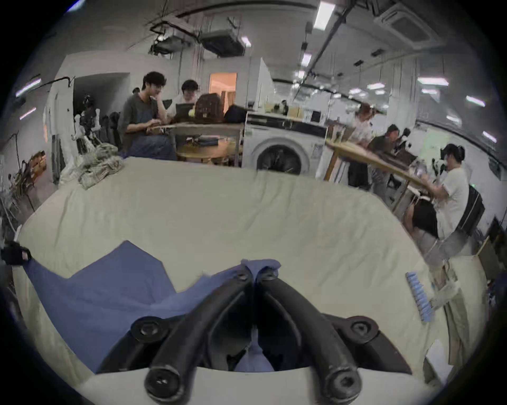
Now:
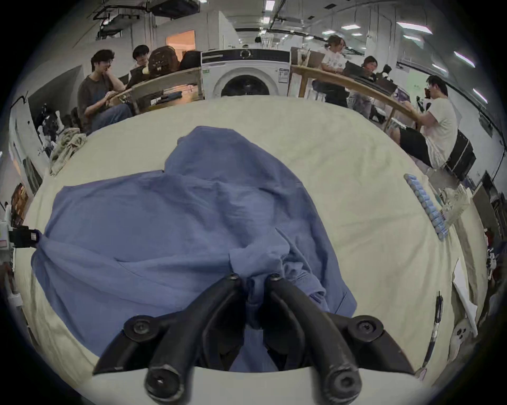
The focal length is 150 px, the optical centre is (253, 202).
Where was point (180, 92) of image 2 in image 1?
[216, 138]
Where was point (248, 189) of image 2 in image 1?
hidden
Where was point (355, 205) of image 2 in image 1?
[360, 311]
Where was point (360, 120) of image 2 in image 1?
[380, 210]
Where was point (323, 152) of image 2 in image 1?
[347, 264]
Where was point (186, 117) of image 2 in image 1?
[234, 197]
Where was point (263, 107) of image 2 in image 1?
[302, 199]
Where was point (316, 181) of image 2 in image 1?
[338, 294]
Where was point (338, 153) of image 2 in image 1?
[358, 263]
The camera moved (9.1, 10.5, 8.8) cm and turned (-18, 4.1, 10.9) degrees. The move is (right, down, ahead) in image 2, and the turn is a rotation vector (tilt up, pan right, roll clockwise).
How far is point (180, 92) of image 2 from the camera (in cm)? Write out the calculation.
In image 1: (216, 138)
Lens distortion: too large to triangulate
Depth ≈ 129.7 cm
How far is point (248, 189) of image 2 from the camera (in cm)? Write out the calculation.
In image 1: hidden, so can't triangulate
Depth ≈ 17.6 cm
